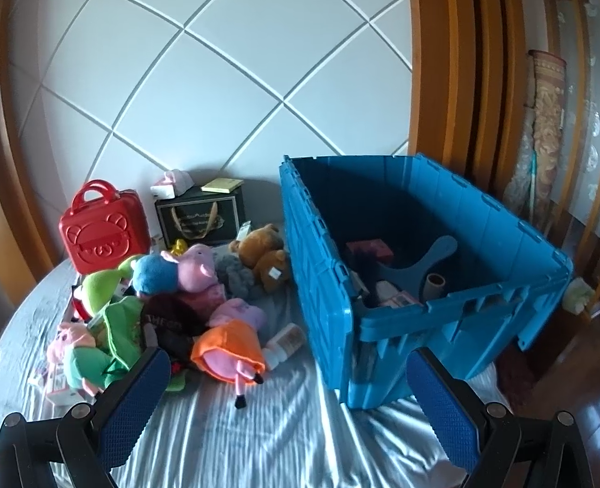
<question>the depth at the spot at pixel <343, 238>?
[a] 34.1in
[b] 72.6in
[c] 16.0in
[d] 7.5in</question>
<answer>[a]</answer>
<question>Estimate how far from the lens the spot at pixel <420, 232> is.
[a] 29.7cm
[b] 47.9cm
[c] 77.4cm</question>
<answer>[c]</answer>
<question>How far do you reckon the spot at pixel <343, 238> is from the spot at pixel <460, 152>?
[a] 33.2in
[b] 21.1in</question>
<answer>[b]</answer>
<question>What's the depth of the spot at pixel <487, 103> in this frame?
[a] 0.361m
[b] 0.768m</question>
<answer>[b]</answer>
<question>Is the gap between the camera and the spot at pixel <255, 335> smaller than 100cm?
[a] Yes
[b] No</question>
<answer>[a]</answer>
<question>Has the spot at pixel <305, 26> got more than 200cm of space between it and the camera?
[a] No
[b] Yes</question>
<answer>[a]</answer>
